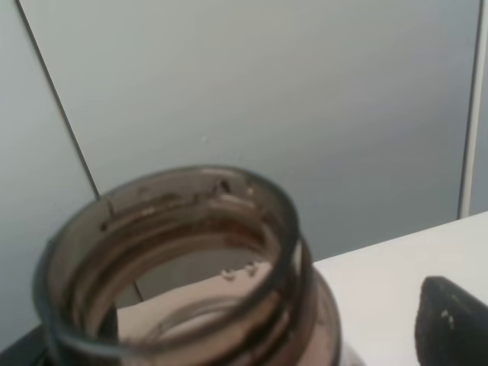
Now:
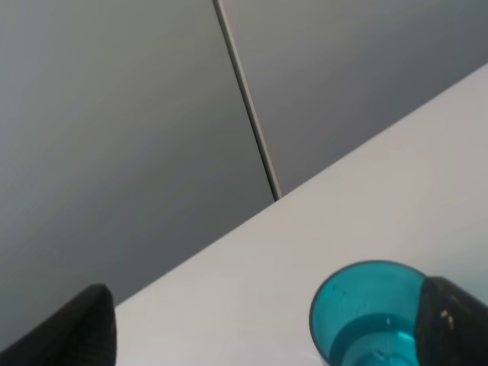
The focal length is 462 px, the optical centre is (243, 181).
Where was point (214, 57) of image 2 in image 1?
[465, 38]
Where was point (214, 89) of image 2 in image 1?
[451, 73]
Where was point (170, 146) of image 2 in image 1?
[385, 121]
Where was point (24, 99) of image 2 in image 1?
[283, 24]
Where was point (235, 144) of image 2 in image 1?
[446, 142]
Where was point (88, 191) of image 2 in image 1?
[295, 142]
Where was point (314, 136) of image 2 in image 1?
out of view
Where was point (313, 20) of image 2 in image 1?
out of view
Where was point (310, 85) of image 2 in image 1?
out of view
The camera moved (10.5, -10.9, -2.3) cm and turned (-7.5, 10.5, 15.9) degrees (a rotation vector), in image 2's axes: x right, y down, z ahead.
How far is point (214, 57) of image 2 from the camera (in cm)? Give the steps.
Same point in image 1: (465, 38)
Lens distortion: small
Corrected for the turn = (465, 38) rotated by (7.5, -10.5, -15.9) degrees = (324, -65)
Disparity in y = -65 - 57 = -122 px
Pixels from centre = -65 - 181 = -246 px
Depth = (focal length * move down - pixels from centre * move ahead) / disparity = (462 * (-10.9) - (-246) * (-2.3)) / (-122) = (-5035.8 - 565.8) / (-122) = -5601.6 / (-122) = 45.9 cm
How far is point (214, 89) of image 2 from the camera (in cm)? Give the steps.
Same point in image 1: (451, 73)
Lens distortion: small
Corrected for the turn = (451, 73) rotated by (7.5, -10.5, -15.9) degrees = (319, -26)
Disparity in y = -26 - 89 = -115 px
Pixels from centre = -26 - 181 = -207 px
Depth = (focal length * move down - pixels from centre * move ahead) / disparity = (462 * (-10.9) - (-207) * (-2.3)) / (-115) = (-5035.8 - 476.1) / (-115) = -5511.9 / (-115) = 47.9 cm
